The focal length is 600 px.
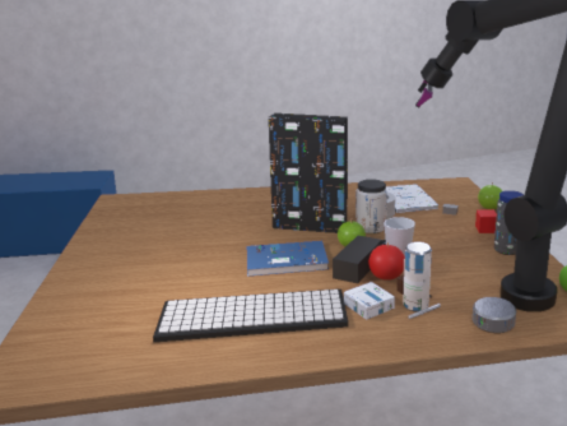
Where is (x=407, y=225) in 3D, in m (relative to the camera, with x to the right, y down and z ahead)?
(0.294, 0.031, 1.413)

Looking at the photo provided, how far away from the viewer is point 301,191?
5.171 ft

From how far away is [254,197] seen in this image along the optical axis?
6.143ft

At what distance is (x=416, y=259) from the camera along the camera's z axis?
45.74 inches

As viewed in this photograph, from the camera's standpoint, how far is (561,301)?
120.4cm

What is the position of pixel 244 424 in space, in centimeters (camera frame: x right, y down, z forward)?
(-12.0, 68.5, 205.9)

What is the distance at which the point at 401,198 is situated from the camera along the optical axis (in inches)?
70.12

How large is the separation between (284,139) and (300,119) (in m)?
0.069

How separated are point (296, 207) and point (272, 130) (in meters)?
0.212

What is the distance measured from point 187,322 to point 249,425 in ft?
3.219

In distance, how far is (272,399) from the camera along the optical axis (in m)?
2.157

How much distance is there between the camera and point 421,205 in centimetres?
171.6

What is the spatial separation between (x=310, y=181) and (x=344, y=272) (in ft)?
1.026

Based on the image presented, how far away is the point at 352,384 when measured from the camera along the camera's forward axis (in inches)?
86.35

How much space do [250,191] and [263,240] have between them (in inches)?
14.71

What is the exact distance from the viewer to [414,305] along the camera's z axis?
3.935 ft

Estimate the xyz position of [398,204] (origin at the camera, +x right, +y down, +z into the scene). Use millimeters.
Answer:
(334, -23, 1733)
